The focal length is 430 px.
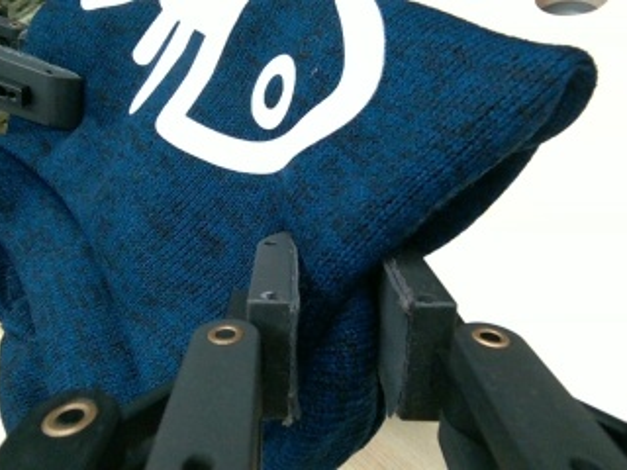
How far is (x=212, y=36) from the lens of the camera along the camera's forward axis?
0.460ft

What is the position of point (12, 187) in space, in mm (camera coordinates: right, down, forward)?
(-130, -21, 176)

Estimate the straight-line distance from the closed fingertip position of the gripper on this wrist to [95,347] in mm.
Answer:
75

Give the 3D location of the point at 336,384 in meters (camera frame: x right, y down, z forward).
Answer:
(0.004, 0.031, 0.087)

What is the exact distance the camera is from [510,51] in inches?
2.96

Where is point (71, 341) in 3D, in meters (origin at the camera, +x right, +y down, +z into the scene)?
(-0.078, 0.035, 0.132)

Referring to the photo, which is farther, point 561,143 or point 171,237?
point 561,143

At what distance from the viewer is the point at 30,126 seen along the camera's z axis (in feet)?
0.601

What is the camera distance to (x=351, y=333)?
0.089 m

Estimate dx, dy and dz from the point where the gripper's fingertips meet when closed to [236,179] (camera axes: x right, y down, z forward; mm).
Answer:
(-23, -24, 2)

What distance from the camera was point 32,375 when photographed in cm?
15.5

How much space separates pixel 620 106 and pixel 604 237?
96mm

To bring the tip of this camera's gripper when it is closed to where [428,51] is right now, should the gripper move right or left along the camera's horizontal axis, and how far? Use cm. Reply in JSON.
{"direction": "right", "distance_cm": 2.0}

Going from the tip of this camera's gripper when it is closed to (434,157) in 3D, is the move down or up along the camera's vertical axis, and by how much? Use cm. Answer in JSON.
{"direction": "up", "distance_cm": 2.2}

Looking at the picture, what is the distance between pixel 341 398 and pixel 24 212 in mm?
162

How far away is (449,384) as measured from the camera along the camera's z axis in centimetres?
7.0

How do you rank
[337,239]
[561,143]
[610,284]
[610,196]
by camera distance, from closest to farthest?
[337,239]
[610,284]
[610,196]
[561,143]

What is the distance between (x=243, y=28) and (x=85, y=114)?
0.308 ft

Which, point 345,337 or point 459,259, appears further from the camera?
point 459,259

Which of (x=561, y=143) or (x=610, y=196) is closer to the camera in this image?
(x=610, y=196)

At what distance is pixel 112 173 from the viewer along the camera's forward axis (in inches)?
6.33

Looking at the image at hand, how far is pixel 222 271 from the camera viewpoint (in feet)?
0.360

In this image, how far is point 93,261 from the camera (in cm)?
15.8

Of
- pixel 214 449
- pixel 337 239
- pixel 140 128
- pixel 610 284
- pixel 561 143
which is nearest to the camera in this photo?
pixel 214 449

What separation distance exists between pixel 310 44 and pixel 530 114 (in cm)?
5.5

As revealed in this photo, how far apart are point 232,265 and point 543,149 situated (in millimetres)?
235

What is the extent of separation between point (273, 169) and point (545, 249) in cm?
19.0
